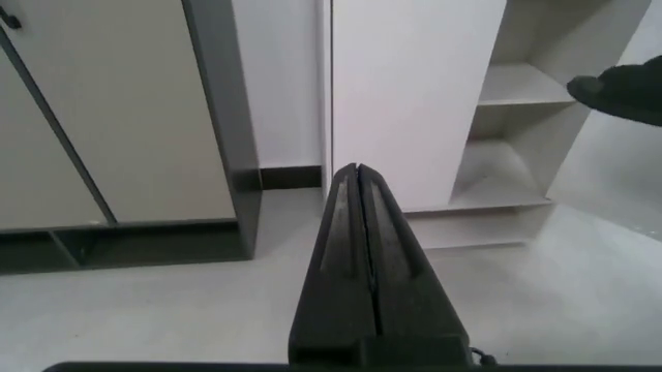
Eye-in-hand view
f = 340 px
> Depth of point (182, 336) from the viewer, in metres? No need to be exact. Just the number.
0.58
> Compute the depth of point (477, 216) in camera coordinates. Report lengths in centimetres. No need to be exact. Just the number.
74
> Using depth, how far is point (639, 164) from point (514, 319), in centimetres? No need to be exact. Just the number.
33
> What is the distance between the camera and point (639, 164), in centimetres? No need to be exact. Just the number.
53
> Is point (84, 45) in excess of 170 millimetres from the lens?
Yes
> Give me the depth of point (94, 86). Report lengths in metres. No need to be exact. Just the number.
0.46
